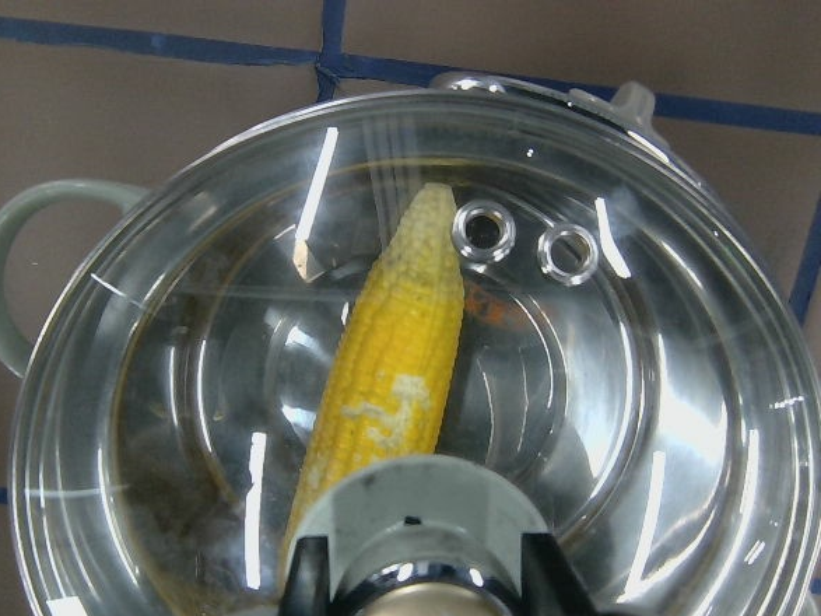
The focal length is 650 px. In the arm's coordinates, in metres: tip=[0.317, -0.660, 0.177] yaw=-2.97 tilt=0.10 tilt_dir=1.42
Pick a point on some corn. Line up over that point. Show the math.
Corn: pixel (381, 409)
Going straight down, the gripper lands at: (425, 575)
Offset right in the picture ≈ -0.013 m
Offset up in the picture ≈ 0.017 m
Picture right, in the arm's axes = (cos(yaw), sin(yaw)) = (cos(-2.97), sin(-2.97)) = (-0.985, -0.171)
Picture up, in the arm's axes = (-sin(yaw), cos(yaw)) = (0.171, -0.985)
Move = offset right × picture right + offset up × picture up = -0.013 × (-0.985, -0.171) + 0.017 × (0.171, -0.985) = (0.016, -0.015) m
Goal = tip + move = (0.317, -0.660) + (0.016, -0.015) = (0.333, -0.675) m
Length of the move = √(0.016² + (-0.015)²) = 0.022 m
Lined up to begin with (within 0.02 m)? 0.022 ≥ 0.02, so no
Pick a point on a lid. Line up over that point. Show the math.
Lid: pixel (632, 381)
Going straight down, the gripper lands at: (425, 575)
Offset right in the picture ≈ 0.086 m
Offset up in the picture ≈ 0.021 m
Picture right, in the arm's axes = (cos(yaw), sin(yaw)) = (cos(-2.97), sin(-2.97)) = (-0.985, -0.171)
Picture up, in the arm's axes = (-sin(yaw), cos(yaw)) = (0.171, -0.985)
Move = offset right × picture right + offset up × picture up = 0.086 × (-0.985, -0.171) + 0.021 × (0.171, -0.985) = (-0.081, -0.035) m
Goal = tip + move = (0.317, -0.660) + (-0.081, -0.035) = (0.236, -0.695) m
Length of the move = √((-0.081)² + (-0.035)²) = 0.088 m
Lined up to begin with (within 0.02 m)? 0.088 ≥ 0.02, so no
